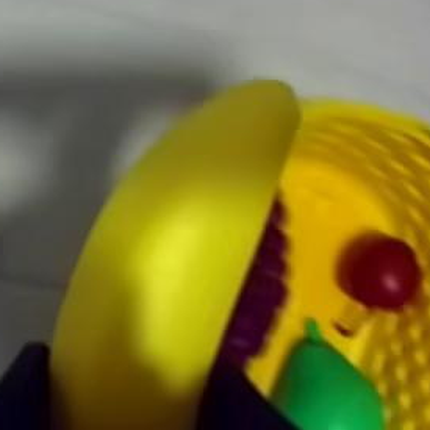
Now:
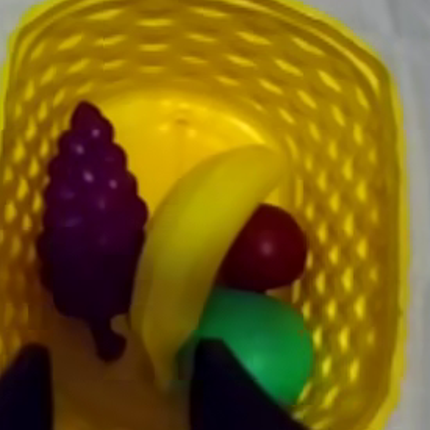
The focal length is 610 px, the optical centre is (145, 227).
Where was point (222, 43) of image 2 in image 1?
[393, 152]
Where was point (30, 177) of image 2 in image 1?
hidden
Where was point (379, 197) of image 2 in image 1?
out of view
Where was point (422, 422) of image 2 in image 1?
out of view
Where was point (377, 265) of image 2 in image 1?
out of view
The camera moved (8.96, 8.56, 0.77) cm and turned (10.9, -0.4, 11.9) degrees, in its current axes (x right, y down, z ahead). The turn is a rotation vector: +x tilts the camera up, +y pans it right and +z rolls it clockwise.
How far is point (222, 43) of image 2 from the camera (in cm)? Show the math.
In image 1: (393, 152)
Lens distortion: too large to triangulate
Depth ≈ 29.9 cm
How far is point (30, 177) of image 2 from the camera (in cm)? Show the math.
In image 1: hidden, so can't triangulate
Depth ≈ 28.5 cm
